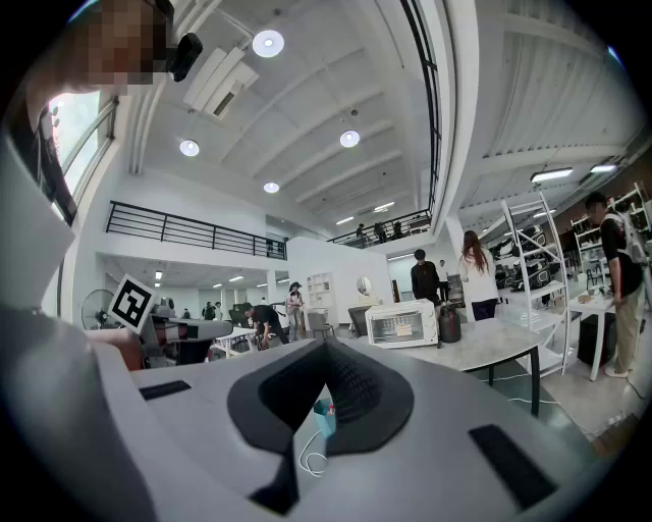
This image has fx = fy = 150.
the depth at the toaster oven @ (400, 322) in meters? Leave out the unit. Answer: 0.87
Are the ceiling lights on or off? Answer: The ceiling lights are on.
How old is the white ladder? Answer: I can't tell the ladder's age from the photo.
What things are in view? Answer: People, tables, a toaster oven, a dark canister, a ladder, a fan, chairs, shelves, railings, ceiling lights, a black-and-white marker and a grey gripper.
